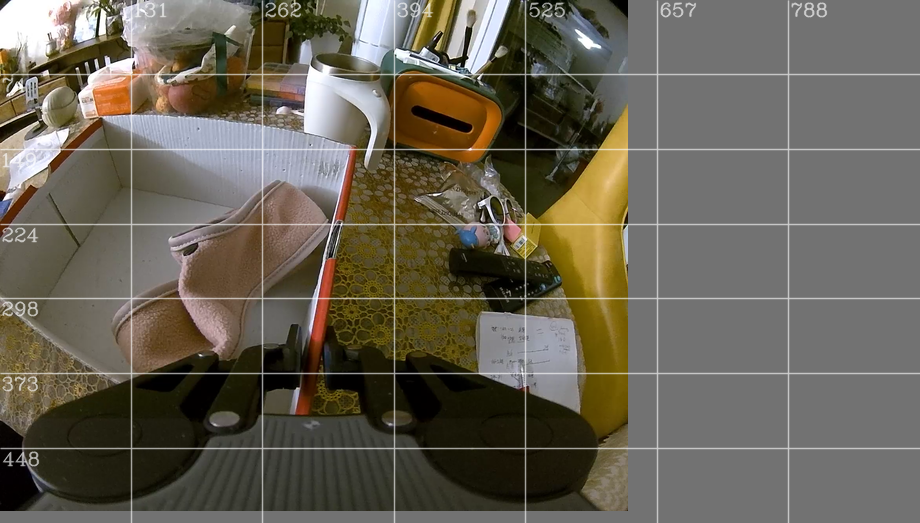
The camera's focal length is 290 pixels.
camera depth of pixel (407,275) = 11.7 inches.
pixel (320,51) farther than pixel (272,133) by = 43.6 inches.
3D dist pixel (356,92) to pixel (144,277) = 12.0 inches.
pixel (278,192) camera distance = 9.1 inches.
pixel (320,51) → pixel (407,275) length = 62.5 inches.
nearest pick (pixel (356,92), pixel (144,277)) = Pixel (144,277).
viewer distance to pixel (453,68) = 12.9 inches.
